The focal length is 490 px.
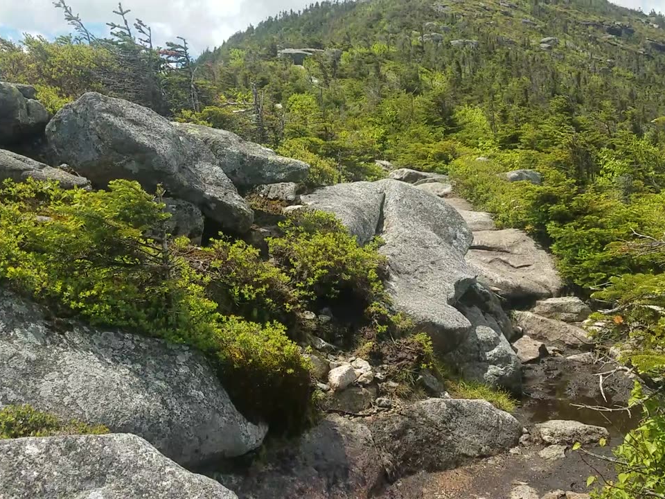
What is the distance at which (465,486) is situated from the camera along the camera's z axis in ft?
25.6

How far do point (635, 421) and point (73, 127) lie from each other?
522 inches

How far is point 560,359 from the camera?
14.4m

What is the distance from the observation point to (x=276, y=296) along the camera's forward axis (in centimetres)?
891

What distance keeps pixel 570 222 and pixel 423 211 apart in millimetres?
7532

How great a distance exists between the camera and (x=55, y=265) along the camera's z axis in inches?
242

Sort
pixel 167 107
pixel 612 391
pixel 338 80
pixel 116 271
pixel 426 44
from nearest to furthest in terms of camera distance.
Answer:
pixel 116 271
pixel 612 391
pixel 167 107
pixel 338 80
pixel 426 44

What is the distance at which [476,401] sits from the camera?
30.5 ft

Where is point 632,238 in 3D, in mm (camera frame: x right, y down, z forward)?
(10581, -378, 17670)

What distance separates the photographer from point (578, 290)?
17852mm

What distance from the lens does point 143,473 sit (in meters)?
4.23

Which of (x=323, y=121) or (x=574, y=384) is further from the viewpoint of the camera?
(x=323, y=121)

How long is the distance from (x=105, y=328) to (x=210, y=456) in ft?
6.76

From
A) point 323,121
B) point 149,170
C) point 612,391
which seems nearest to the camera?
point 149,170

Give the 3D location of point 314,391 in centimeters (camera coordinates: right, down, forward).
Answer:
(-29, 226, 787)

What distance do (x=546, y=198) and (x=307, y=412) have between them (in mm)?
15996

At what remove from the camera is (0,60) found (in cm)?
1631

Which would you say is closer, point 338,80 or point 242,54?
point 338,80

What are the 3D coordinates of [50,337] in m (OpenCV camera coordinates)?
(-3.26, 1.01, 5.66)

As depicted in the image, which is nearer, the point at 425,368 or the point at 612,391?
the point at 425,368

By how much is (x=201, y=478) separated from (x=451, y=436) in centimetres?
528

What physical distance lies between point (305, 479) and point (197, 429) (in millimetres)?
1748

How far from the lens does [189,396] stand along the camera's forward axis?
607cm
